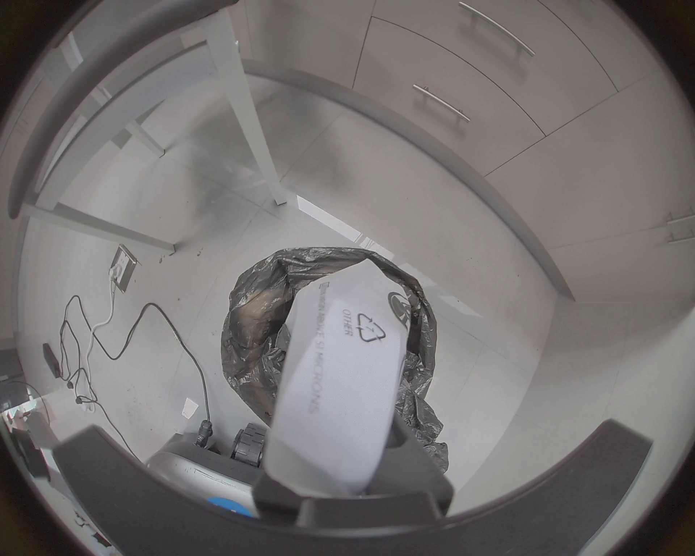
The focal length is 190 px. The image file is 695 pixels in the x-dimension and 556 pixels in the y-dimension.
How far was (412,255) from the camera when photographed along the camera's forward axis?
0.500m

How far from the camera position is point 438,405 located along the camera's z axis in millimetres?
491

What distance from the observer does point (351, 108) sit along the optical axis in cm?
50.6

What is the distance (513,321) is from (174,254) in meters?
1.144

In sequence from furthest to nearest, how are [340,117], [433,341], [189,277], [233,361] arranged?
1. [340,117]
2. [189,277]
3. [433,341]
4. [233,361]

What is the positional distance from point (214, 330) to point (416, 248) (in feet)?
1.890

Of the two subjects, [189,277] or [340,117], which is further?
[340,117]

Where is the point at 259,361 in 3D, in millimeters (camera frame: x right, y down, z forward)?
(-94, 90, 182)

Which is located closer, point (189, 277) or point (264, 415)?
point (264, 415)

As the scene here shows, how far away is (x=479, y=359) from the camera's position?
20.63 inches

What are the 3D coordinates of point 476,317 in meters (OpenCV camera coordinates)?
(0.423, 0.126, 0.528)

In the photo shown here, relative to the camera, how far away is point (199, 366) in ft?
1.260

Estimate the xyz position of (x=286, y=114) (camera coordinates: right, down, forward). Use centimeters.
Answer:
(-19.3, -52.5, 46.6)

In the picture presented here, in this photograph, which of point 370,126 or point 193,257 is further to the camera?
point 370,126

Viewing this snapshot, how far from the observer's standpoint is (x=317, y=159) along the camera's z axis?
472 mm

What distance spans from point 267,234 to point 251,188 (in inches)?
5.46

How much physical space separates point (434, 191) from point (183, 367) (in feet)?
2.945

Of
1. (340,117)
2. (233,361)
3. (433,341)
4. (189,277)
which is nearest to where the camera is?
(233,361)

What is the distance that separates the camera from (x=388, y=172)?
505mm

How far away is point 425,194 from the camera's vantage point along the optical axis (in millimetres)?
522

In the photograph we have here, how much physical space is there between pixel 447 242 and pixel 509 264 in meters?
0.317

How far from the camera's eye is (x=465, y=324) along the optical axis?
51.9cm

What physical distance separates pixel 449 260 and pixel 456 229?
106 millimetres
